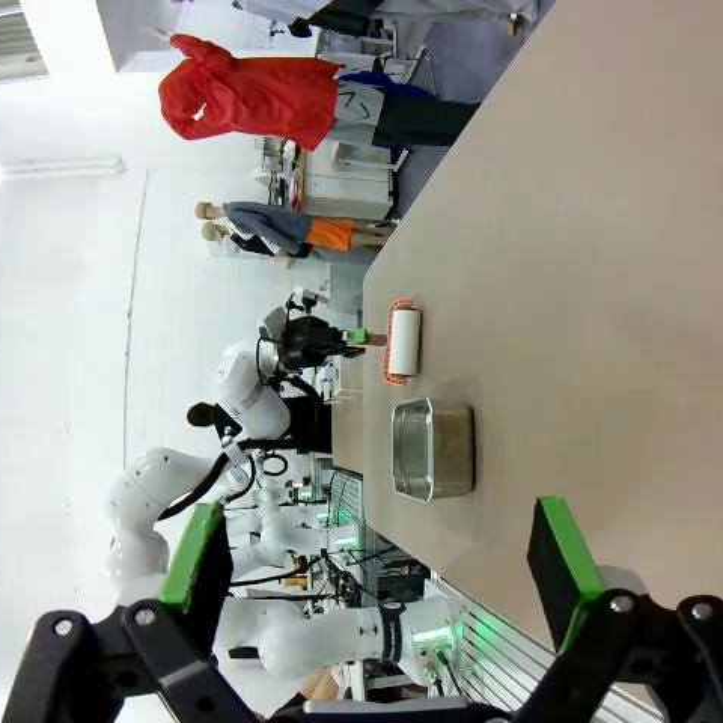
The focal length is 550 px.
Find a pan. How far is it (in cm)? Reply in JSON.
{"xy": [433, 448], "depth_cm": 59.4}
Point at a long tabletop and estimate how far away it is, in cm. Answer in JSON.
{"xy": [660, 240], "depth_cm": 32.1}
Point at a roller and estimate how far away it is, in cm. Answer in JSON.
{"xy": [405, 342], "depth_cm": 83.8}
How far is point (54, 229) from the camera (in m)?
4.600
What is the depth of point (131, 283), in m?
4.798
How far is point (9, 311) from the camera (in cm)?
436.9
